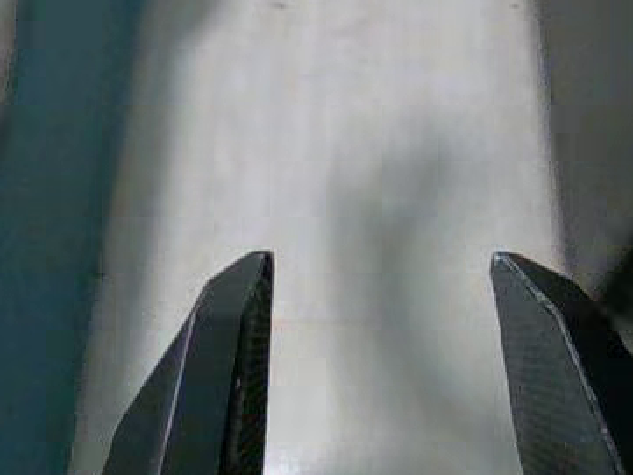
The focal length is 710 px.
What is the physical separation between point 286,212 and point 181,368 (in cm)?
70.7

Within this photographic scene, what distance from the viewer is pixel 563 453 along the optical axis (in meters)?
0.082

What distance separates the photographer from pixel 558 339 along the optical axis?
85 millimetres

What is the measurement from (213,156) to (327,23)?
0.704 ft

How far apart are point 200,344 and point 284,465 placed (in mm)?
650

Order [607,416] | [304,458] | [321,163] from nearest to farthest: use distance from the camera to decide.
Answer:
[607,416], [304,458], [321,163]

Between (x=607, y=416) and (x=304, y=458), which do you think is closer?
(x=607, y=416)

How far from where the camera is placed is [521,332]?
99mm

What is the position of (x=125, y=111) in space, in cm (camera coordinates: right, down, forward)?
(-23.0, -15.3, 85.3)

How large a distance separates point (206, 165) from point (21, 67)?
235mm

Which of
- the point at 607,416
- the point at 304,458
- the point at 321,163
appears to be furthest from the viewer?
the point at 321,163

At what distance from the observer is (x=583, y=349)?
8.1 centimetres

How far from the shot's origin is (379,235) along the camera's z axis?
76.0 centimetres

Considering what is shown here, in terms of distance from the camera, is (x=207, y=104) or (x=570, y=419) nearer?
(x=570, y=419)

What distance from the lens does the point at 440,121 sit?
0.787 metres

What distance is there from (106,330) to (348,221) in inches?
11.32

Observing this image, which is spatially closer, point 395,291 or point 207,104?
point 395,291

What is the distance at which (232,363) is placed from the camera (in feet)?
0.265

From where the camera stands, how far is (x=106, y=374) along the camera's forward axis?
77.0 cm

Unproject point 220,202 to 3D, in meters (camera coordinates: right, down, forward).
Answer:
(-0.109, -0.040, 0.804)

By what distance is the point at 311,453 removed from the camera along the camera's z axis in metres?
0.700

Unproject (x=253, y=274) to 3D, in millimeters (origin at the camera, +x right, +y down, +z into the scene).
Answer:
(-9, 5, 100)
